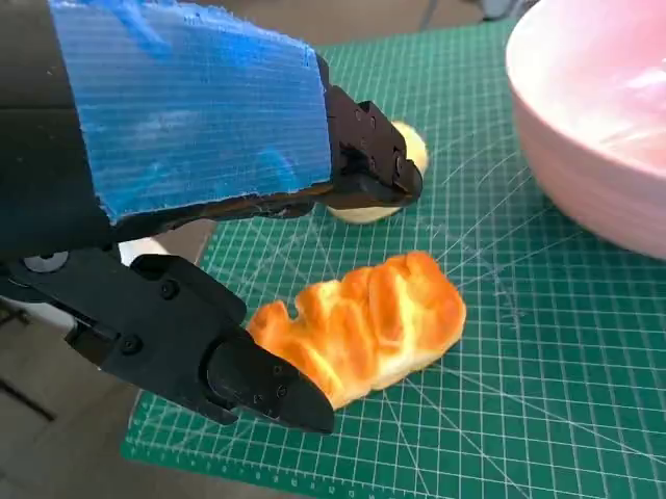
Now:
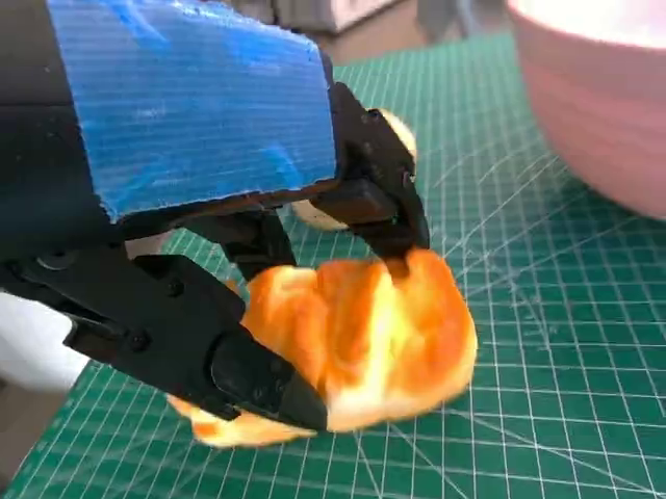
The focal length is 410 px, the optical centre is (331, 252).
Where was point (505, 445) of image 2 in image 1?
[482, 393]
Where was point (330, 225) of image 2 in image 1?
[352, 218]
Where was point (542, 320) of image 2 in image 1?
[515, 307]
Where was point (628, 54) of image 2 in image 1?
[582, 146]
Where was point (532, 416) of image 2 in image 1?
[501, 374]
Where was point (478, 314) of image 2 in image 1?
[469, 300]
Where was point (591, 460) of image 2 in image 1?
[536, 403]
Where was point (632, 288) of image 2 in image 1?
[582, 285]
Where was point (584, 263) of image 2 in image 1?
[550, 263]
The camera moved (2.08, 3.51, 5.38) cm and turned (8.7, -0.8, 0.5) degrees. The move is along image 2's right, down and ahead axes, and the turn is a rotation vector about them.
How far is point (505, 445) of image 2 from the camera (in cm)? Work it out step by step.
Same point in image 1: (482, 393)
Lens distortion: small
With the camera's turn undone = (482, 393) rotated by (-8.7, 0.8, -0.5) degrees = (501, 467)
Shift in y = 467 - 445 = 22 px
Pixels from centre = 467 - 252 = 215 px
Depth = (focal length × move down - pixels from centre × move ahead) / shift = (410 × 3.51 - 215 × 5.38) / 22 = (1439.1 - 1156.7) / 22 = 282.4 / 22 = 12.8 cm
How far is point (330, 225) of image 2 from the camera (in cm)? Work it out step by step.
Same point in image 1: (352, 218)
Lens distortion: small
With the camera's turn undone = (352, 218) rotated by (-8.7, 0.8, -0.5) degrees = (358, 280)
Shift in y = 280 - 225 = 55 px
Pixels from centre = 280 - 252 = 28 px
Depth = (focal length × move down - pixels from centre × move ahead) / shift = (410 × 3.51 - 28 × 5.38) / 55 = (1439.1 - 150.64) / 55 = 1288.46 / 55 = 23.4 cm
